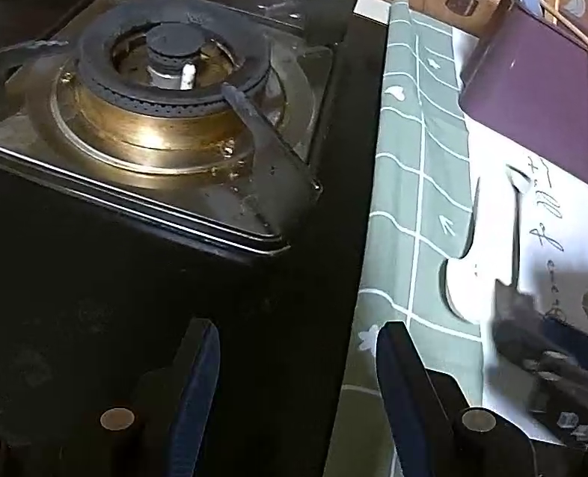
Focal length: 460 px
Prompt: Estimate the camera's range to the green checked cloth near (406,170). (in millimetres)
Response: 268 mm

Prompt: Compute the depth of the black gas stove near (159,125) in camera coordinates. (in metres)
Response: 0.22 m

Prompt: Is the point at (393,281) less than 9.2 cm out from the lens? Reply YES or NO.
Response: NO

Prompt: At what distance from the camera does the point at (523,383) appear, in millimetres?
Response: 219 mm

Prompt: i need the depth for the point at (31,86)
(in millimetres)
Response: 234 mm

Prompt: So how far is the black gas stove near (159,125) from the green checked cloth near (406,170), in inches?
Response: 6 in

